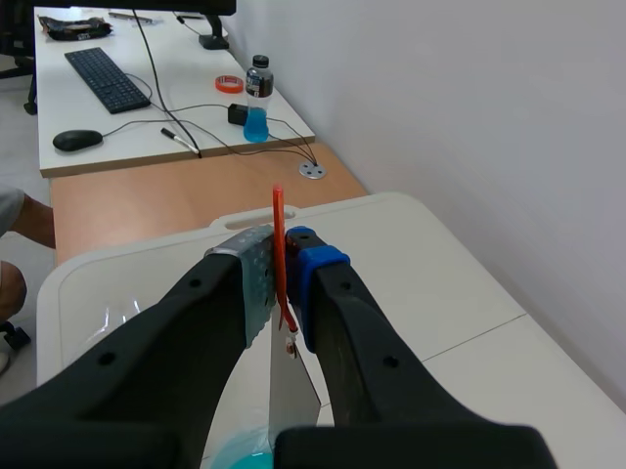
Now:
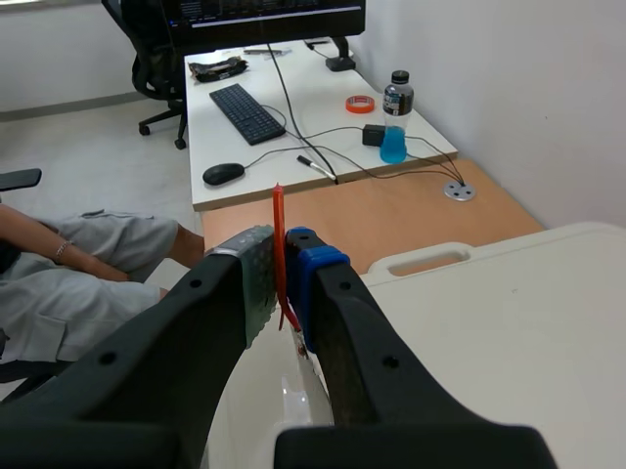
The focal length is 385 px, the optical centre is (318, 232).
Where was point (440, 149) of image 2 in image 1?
[299, 133]
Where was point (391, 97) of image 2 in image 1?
[252, 79]
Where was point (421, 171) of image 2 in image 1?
[279, 150]
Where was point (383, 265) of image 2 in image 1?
[222, 221]
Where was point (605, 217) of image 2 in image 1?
[416, 194]
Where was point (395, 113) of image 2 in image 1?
[256, 95]
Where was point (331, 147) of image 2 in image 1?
[196, 122]
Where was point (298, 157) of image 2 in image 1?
[162, 130]
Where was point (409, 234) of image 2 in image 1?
[264, 206]
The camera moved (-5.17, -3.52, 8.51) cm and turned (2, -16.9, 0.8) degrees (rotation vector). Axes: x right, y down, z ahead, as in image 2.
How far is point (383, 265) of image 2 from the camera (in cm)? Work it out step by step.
Same point in image 1: (222, 221)
Lens distortion: small
With the camera's turn undone = (222, 221) rotated by (-2, 16.9, -0.8) degrees = (337, 235)
Disparity in x = 337 - 383 = -46 px
Pixels from centre = 337 - 318 = 19 px
Depth = (focal length * move right - pixels from centre * move ahead) / disparity = (385 * (-5.17) - 19 * 8.51) / (-46) = (-1990.45 - 161.69) / (-46) = -2152.14 / (-46) = 46.8 cm
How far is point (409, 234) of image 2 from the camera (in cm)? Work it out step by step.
Same point in image 1: (264, 206)
Lens distortion: small
With the camera's turn undone = (264, 206) rotated by (-2, 16.9, -0.8) degrees = (378, 219)
Disparity in x = 378 - 409 = -31 px
Pixels from centre = 378 - 318 = 60 px
Depth = (focal length * move right - pixels from centre * move ahead) / disparity = (385 * (-5.17) - 60 * 8.51) / (-31) = (-1990.45 - 510.6) / (-31) = -2501.05 / (-31) = 80.7 cm
